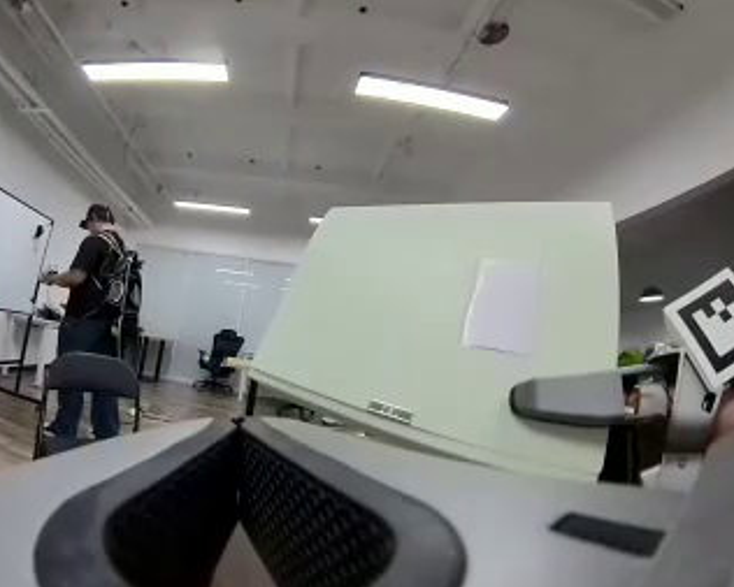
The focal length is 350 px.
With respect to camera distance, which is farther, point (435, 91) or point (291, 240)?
point (291, 240)

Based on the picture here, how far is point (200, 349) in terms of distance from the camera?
17.245ft

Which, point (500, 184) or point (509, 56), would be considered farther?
point (500, 184)

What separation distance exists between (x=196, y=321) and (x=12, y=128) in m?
3.94

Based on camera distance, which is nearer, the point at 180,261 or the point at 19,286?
the point at 19,286

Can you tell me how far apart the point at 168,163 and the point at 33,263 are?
3545 mm

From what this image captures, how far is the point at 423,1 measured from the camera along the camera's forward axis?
2.44 m

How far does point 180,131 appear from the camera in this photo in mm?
4099

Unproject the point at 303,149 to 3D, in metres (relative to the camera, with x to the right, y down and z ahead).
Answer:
(-0.831, -2.060, 4.750)

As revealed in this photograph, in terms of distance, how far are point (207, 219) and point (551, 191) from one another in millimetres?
5161

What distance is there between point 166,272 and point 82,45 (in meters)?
3.83

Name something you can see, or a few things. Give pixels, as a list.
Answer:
- folder (470, 330)

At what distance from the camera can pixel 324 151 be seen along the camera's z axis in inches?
190.79

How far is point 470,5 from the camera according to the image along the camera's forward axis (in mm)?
2482

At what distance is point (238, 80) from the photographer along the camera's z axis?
3.23 metres

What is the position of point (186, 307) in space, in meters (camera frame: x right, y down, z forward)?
(-2.891, 0.296, 5.266)

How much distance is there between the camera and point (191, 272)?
5.37 m

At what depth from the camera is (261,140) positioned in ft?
14.67
